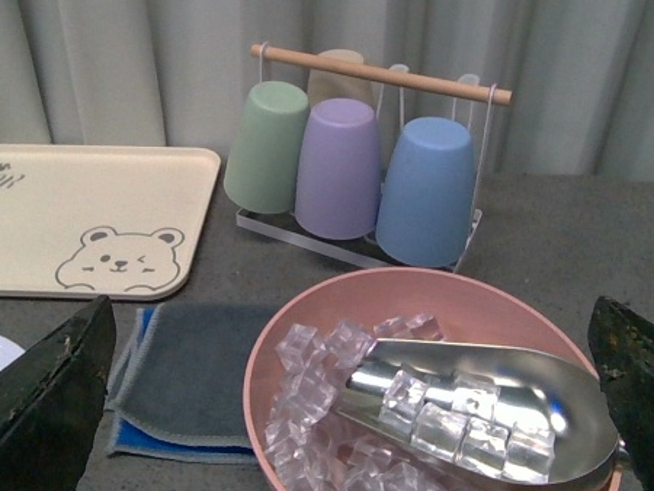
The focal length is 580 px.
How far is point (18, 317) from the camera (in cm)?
50.3
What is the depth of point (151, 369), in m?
0.434
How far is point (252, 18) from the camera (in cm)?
63.1
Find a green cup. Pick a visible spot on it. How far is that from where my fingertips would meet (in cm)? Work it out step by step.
Where the fingertips would meet: at (338, 311), depth ≈ 10.0 cm
Green cup: at (260, 170), depth ≈ 52.0 cm
Ahead = object depth − fingertip depth = 52.0 − 10.0 = 42.0 cm
Right of the fingertips ≈ -3.6 cm
Down from the fingertips ≈ -3.2 cm
Straight-line distance = √(ahead² + right² + down²) = √(42.0² + (-3.6)² + (-3.2)²) = 42.3 cm
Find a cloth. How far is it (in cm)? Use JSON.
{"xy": [178, 376], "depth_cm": 43.0}
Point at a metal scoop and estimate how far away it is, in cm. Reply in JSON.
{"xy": [545, 391], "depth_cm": 31.1}
